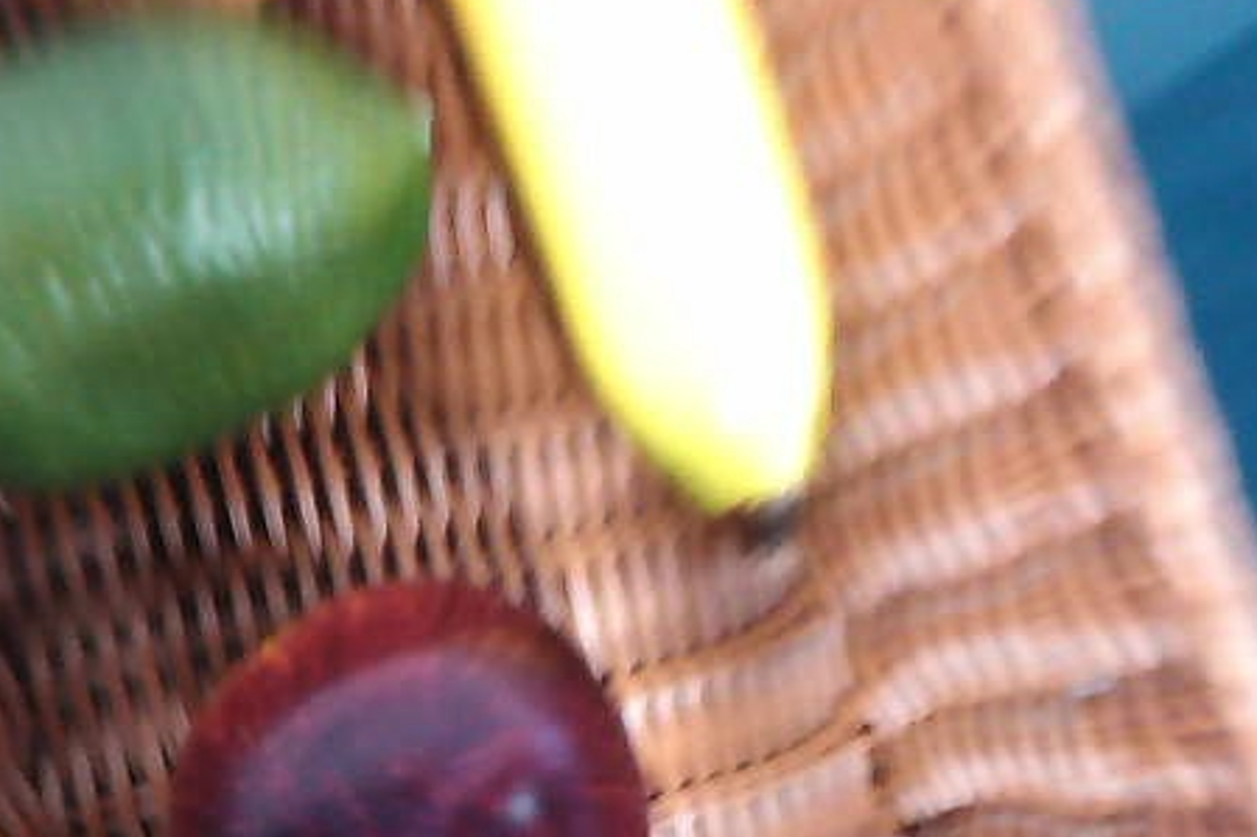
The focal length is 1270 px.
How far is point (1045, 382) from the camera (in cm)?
17.5
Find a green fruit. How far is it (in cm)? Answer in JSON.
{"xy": [110, 239], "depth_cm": 15.6}
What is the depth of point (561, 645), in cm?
15.6
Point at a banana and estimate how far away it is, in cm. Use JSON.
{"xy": [650, 200], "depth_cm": 18.0}
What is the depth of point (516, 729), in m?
0.143
